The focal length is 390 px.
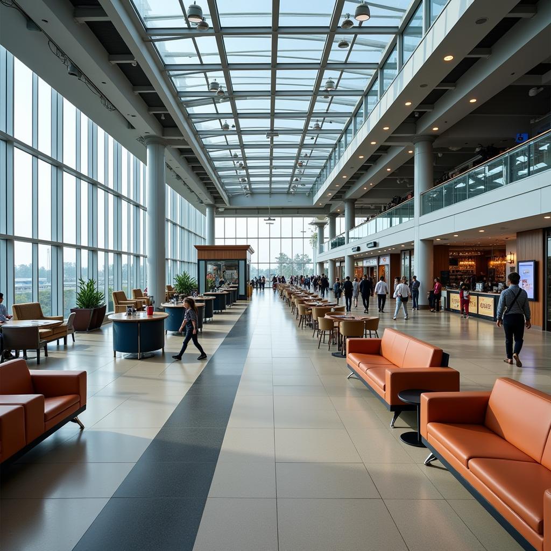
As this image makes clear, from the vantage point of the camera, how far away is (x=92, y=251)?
44.3 feet

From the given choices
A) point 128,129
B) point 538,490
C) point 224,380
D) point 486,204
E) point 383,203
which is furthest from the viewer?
point 383,203

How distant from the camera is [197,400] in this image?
4.94 metres

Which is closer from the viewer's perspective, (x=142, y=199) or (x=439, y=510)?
(x=439, y=510)

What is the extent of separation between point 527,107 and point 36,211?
16511 millimetres

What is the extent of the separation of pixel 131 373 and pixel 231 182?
23.5 metres

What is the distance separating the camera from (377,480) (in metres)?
3.03

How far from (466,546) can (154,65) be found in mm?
11772

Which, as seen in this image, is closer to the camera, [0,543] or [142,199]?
[0,543]

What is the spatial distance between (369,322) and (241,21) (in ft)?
25.8

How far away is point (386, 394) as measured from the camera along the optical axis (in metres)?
4.18

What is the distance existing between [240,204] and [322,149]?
13.0 metres

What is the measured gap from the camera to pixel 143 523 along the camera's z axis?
8.16ft

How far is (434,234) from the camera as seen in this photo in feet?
48.9

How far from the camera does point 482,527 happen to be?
2461 millimetres

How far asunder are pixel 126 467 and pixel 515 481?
2.78 m

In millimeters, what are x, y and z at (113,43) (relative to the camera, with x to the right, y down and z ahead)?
(-3865, -5537, 9422)

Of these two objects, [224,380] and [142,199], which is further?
[142,199]

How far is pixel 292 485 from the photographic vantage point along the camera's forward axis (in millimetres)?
2936

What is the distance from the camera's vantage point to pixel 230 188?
30.5 metres

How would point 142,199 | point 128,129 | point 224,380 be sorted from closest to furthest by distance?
point 224,380, point 128,129, point 142,199

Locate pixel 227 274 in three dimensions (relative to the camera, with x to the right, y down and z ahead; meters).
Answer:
(-2.85, -0.05, 23.31)

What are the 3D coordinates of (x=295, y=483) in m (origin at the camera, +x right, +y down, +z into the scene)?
(0.15, 1.57, 2.97)
